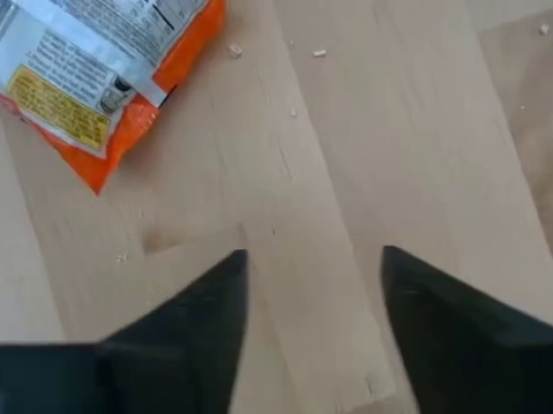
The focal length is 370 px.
Operator: Do we move right or left to line up with the orange-silver packet?
Robot: left
Operator: depth from camera for the orange-silver packet
Measure in centimetres. A rough figure will do. Leave out the unit.
Robot: 12
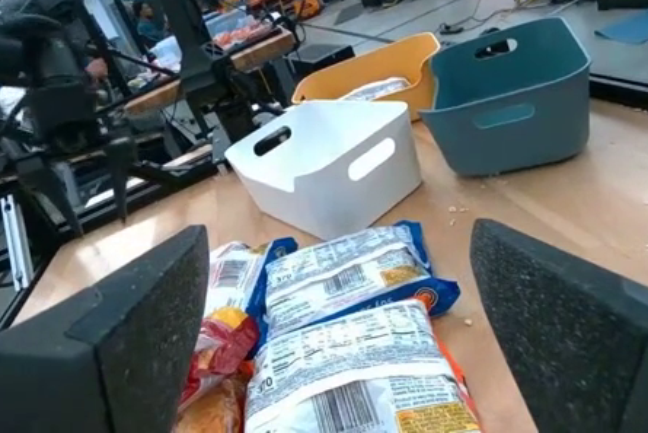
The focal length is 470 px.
Operator: Do we move right or left to line up with the teal bin @ (506, 121)?
Robot: right
Operator: depth from camera for the white bin @ (328, 178)
Measure in centimetres. A rough figure will do. Leave out the unit.
Robot: 41
